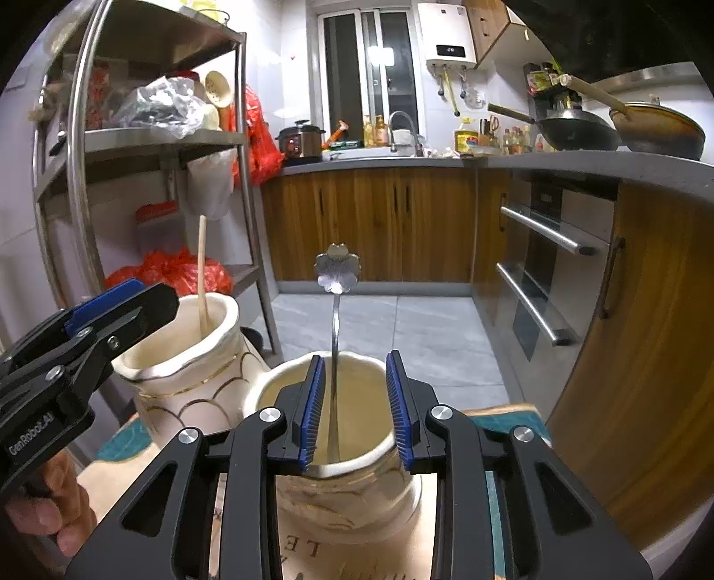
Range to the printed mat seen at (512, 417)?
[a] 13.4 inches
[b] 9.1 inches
b
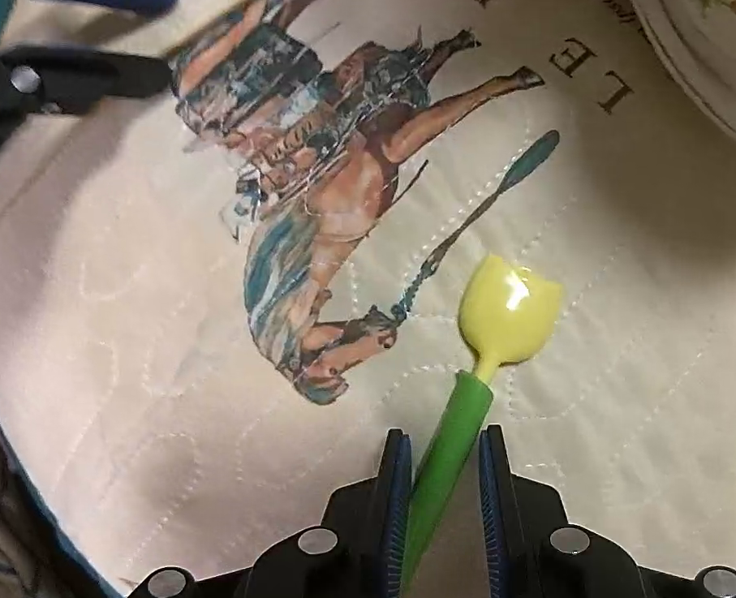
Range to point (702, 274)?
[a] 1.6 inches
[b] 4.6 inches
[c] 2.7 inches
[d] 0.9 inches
b
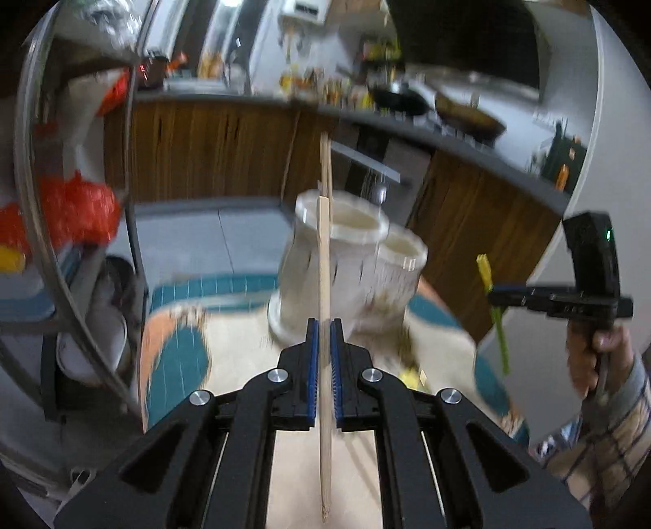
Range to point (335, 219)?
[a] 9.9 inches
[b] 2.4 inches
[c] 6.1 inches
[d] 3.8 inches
a
